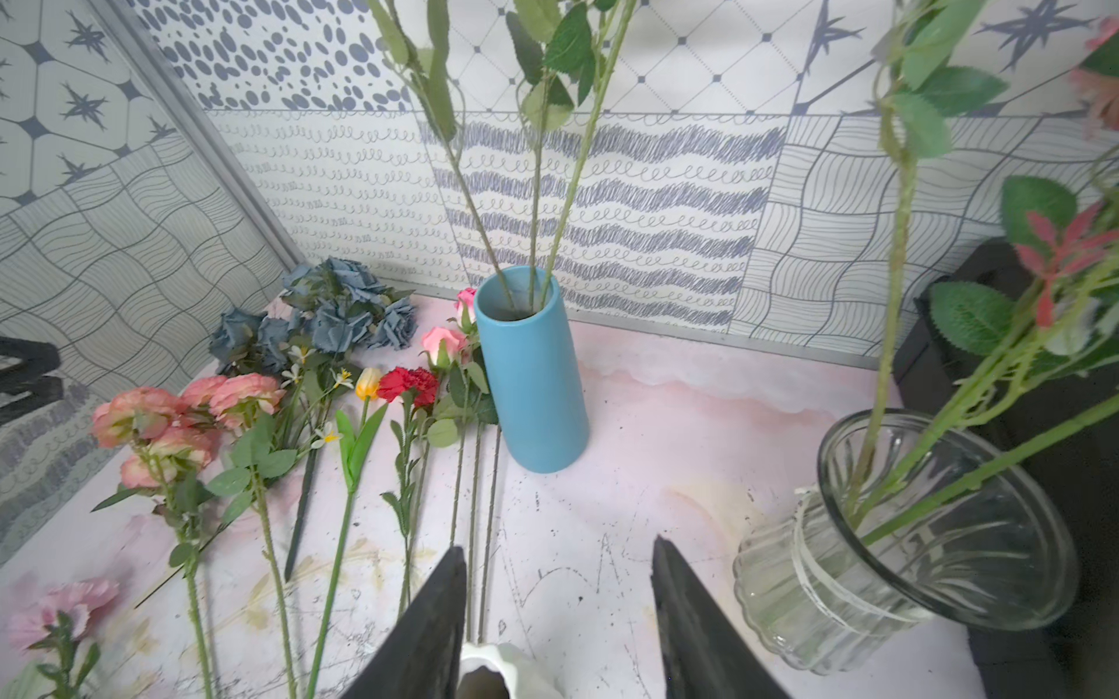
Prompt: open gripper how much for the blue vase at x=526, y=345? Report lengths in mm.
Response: Roughly 79 millimeters.

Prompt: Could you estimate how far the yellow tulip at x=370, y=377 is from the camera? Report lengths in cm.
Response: 52.4 centimeters or so.

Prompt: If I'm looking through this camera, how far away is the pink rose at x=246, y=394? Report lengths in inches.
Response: Around 19.1 inches.

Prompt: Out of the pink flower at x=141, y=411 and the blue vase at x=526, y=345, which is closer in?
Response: That would be the blue vase.

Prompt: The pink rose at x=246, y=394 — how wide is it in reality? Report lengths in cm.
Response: I'd estimate 5.1 centimeters.

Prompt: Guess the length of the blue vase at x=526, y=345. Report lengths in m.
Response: I make the blue vase at x=526, y=345 about 0.214 meters.

